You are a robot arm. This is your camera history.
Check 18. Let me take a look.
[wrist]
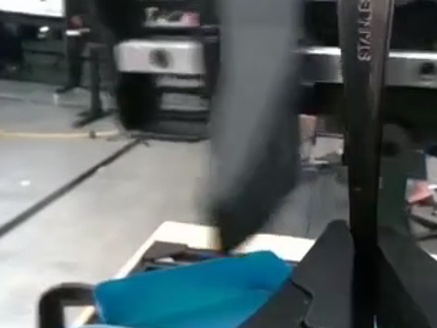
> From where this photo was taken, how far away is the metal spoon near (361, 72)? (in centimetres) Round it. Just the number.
8
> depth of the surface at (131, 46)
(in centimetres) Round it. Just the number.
15
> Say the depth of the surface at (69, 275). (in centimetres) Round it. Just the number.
223
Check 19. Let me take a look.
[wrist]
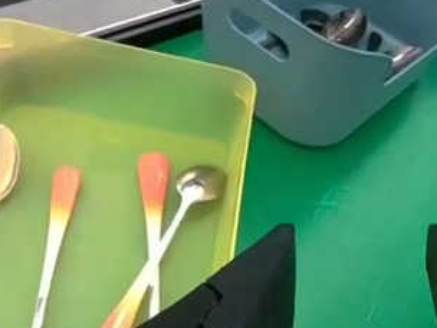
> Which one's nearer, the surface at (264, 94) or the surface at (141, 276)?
surface at (141, 276)
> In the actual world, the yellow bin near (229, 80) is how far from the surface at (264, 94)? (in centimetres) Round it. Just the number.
4
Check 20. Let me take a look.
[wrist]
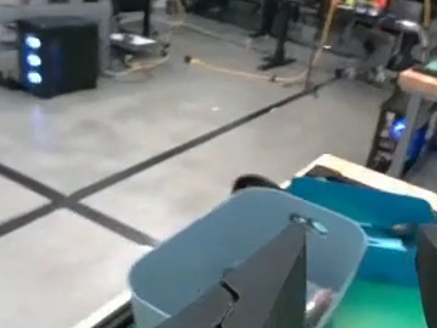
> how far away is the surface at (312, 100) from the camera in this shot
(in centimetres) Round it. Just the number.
390
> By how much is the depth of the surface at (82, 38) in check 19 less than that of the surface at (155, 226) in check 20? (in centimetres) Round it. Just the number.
180
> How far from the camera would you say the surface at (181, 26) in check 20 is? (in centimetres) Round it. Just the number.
554
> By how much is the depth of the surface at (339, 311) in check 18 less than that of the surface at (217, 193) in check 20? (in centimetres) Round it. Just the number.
237
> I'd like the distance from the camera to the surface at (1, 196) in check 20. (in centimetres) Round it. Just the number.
226
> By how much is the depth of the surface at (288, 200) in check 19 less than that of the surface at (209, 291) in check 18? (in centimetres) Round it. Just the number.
32
